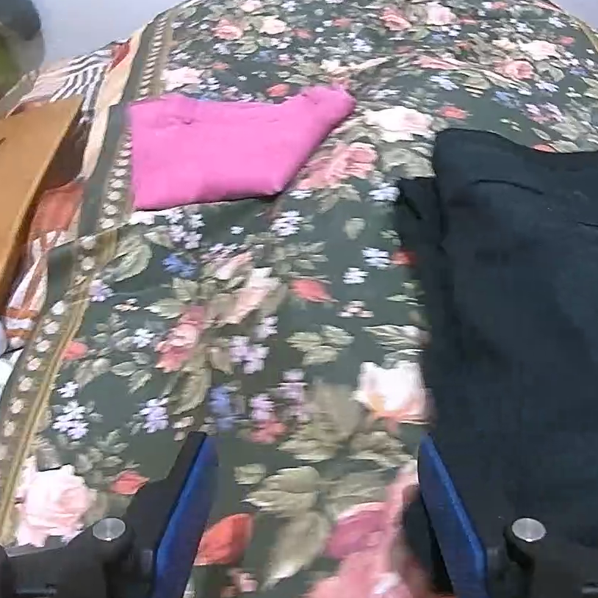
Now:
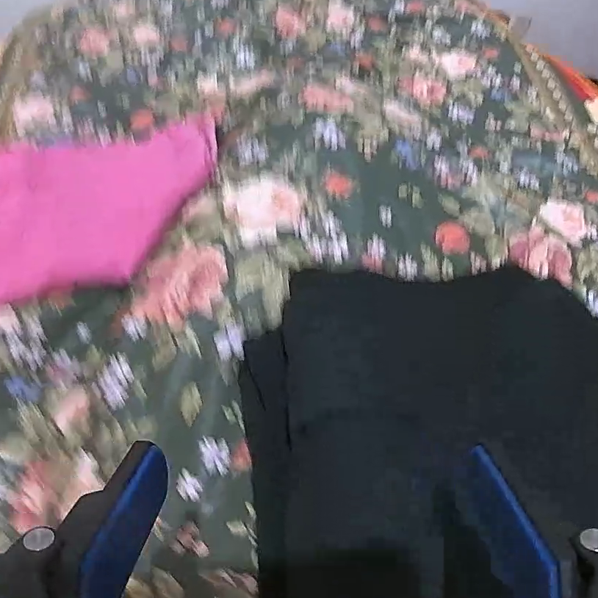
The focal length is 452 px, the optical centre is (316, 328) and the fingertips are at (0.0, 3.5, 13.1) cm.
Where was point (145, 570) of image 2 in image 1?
[314, 327]
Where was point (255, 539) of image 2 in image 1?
[415, 300]
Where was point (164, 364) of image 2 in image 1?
[328, 207]
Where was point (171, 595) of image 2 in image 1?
[339, 340]
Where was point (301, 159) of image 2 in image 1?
[424, 96]
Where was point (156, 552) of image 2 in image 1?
[324, 318]
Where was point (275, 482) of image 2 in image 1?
[436, 249]
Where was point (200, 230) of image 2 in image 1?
[348, 135]
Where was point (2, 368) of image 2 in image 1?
[162, 243]
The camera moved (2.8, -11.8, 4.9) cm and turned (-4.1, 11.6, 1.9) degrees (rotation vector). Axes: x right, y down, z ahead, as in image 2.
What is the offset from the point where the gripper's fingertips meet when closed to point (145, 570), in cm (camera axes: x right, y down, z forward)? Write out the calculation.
In image 1: (314, 327)
Lens distortion: too large to triangulate
Depth ≈ 16.3 cm
Right of the camera ≈ -7.3 cm
Down from the camera ≈ 10.3 cm
From the fingertips = (right, down, depth) - fingertips = (-7.3, 10.3, 16.3) - (0.0, 3.5, 13.1) = (-7.3, 6.8, 3.2) cm
Between the fingers? no
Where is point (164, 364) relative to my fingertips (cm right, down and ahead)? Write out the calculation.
In image 1: (328, 207)
Lens distortion: small
Corrected for the turn = (328, 207) rotated by (4.1, -11.6, -1.9) degrees = (230, 170)
Parallax in y = 170 - 364 = -194 px
Pixels from centre = 170 - 328 = -158 px
Depth = (focal length * move down - pixels from centre * move ahead) / parallax = (452 * (-11.8) - (-158) * 4.9) / (-194) = (-5333.6 - (-774.2)) / (-194) = -4559.4 / (-194) = 23.5 cm
Right of the camera ≈ -8.3 cm
Down from the camera ≈ 1.9 cm
From the fingertips = (right, down, depth) - fingertips = (-8.3, 1.9, 23.5) - (0.0, 3.5, 13.1) = (-8.3, -1.6, 10.4) cm
Between the fingers? no
